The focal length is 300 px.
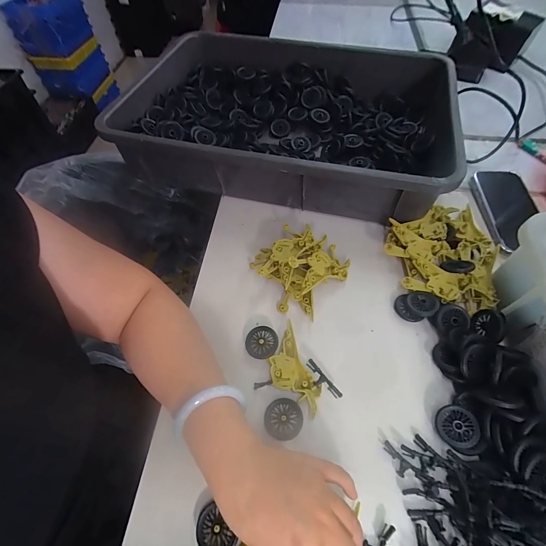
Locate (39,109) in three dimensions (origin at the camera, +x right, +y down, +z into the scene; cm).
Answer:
(-104.3, -73.1, 131.6)

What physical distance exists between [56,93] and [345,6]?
5.374 feet

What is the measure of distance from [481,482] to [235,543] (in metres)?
0.219

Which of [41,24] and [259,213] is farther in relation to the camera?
[41,24]

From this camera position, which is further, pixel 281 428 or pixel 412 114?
pixel 412 114

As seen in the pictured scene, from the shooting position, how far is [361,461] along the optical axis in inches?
11.39

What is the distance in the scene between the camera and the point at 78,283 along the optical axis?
9.77 inches

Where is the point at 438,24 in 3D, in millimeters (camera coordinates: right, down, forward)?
(417, -625, 742)

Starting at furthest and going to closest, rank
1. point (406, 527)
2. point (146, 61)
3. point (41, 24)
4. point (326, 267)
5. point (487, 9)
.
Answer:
point (146, 61) → point (41, 24) → point (487, 9) → point (326, 267) → point (406, 527)

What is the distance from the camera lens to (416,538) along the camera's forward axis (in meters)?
0.256

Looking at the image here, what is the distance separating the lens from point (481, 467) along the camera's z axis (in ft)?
0.886

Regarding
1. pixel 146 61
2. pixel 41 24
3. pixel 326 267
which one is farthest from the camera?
pixel 146 61

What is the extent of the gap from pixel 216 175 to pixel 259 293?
0.605 ft

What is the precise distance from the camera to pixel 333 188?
0.386 meters

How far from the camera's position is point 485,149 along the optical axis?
551 mm

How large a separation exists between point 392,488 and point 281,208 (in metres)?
0.367

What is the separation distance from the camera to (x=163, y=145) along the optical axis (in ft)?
1.299

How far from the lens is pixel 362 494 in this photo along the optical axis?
10.86 inches

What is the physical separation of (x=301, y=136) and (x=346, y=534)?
0.536 m

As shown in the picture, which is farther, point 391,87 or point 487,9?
point 487,9

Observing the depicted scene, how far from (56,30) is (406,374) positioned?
202.9 cm

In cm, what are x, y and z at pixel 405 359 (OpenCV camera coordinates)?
(15.2, 9.9, 33.9)

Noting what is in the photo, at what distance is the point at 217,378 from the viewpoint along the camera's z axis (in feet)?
0.937
